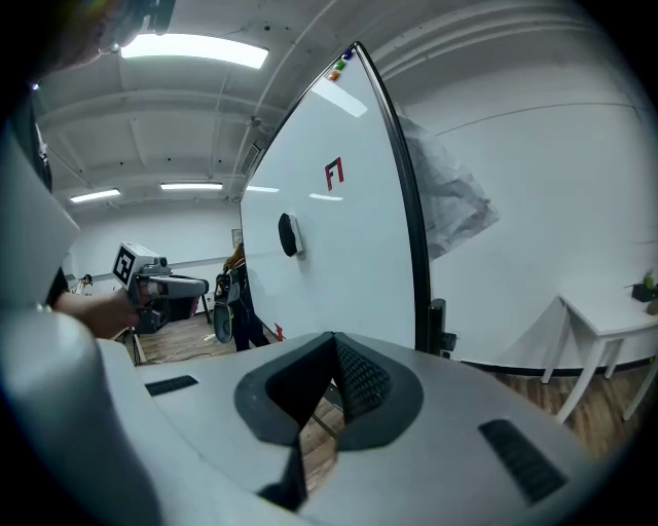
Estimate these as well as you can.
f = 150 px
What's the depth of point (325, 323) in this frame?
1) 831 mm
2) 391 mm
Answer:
2
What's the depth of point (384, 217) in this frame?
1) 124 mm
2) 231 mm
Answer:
2
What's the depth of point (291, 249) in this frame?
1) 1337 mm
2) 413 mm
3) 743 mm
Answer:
2
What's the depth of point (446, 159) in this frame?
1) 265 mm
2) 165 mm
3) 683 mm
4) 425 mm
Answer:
2
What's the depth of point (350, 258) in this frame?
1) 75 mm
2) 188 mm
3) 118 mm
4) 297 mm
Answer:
4
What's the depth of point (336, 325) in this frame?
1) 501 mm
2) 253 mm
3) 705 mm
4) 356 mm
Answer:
4
